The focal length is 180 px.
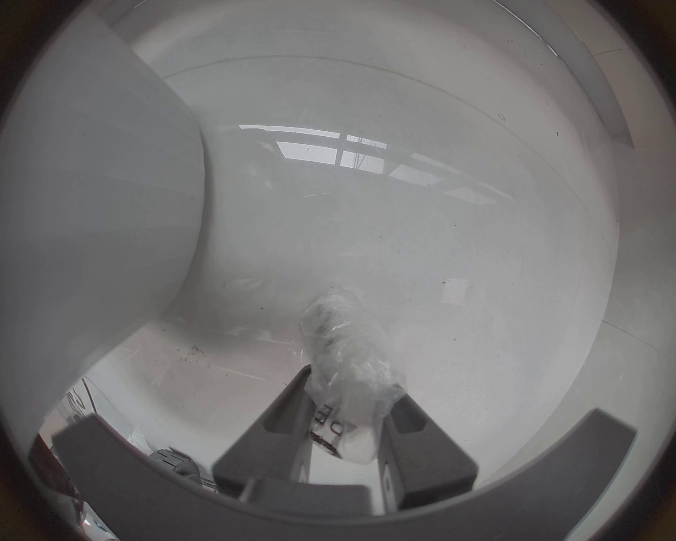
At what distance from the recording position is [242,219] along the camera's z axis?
0.101 meters

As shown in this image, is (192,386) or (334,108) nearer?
(334,108)

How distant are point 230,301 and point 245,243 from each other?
4.0 cm

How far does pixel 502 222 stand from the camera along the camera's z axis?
0.380 ft

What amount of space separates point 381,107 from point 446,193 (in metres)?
0.072

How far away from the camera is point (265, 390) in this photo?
12.2cm

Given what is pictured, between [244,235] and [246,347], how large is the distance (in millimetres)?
76

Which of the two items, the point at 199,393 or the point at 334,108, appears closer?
the point at 334,108

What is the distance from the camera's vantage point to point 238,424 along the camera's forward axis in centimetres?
13.0

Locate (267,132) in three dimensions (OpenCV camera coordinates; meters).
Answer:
(-0.044, -0.086, 0.093)

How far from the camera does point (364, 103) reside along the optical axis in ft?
0.304

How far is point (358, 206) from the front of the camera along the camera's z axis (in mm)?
106

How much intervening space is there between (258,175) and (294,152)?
0.083 ft

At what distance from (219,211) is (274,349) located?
0.097 meters

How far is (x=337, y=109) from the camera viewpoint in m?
0.093

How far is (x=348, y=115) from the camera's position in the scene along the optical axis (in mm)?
95

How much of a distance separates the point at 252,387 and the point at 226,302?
2.87 inches

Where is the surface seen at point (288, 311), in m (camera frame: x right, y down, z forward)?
(-0.031, 0.026, 0.112)

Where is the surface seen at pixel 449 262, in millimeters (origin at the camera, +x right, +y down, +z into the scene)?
(78, -5, 116)

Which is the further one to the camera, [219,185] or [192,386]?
[192,386]

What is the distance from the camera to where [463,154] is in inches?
4.11
